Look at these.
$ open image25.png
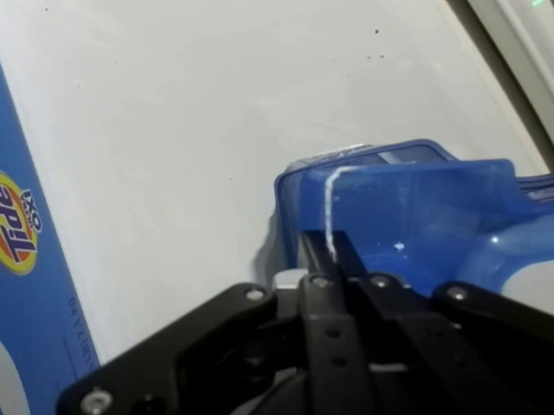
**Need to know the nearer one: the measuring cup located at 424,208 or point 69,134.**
The measuring cup located at 424,208, by the look of it.

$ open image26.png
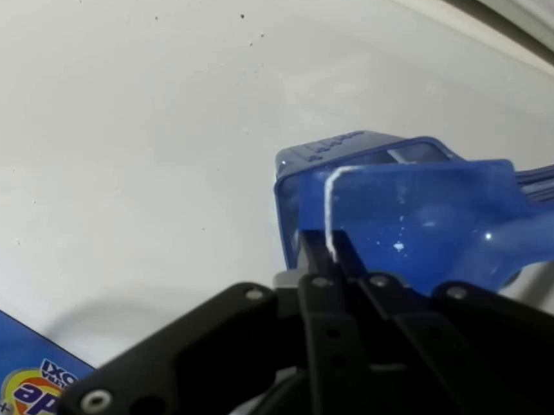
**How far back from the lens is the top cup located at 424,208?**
That's 19.1 cm.

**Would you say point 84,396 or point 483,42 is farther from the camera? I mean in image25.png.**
Point 483,42 is further.

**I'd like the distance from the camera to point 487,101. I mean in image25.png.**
I'd estimate 26.3 cm.

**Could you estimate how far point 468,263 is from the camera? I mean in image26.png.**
The depth is 19.6 cm.

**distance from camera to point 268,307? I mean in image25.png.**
It's roughly 11.7 cm from the lens.

